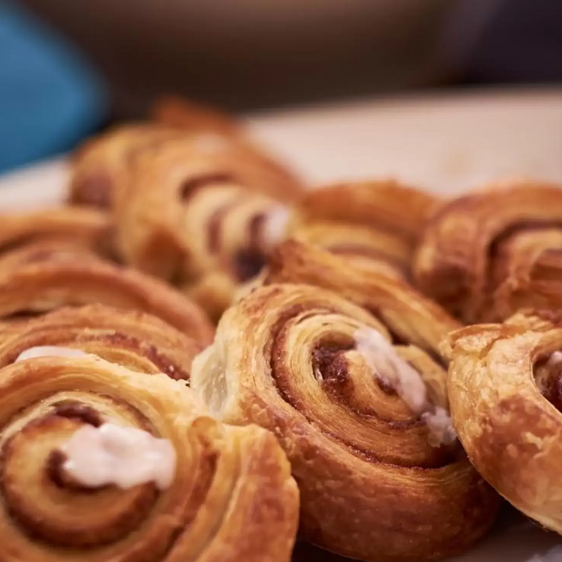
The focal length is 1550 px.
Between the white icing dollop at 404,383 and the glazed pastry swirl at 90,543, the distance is nine centimetres.
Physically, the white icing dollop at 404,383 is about four centimetres in length.
